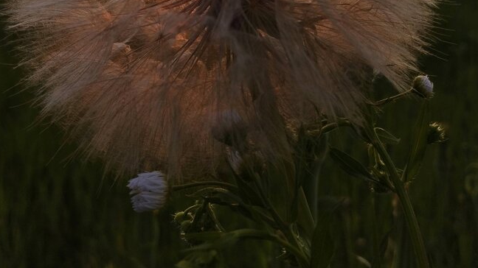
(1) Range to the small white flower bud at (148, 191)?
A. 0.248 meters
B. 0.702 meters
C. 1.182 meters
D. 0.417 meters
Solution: A
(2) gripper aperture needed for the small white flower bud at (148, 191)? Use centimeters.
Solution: 1.0 centimeters.
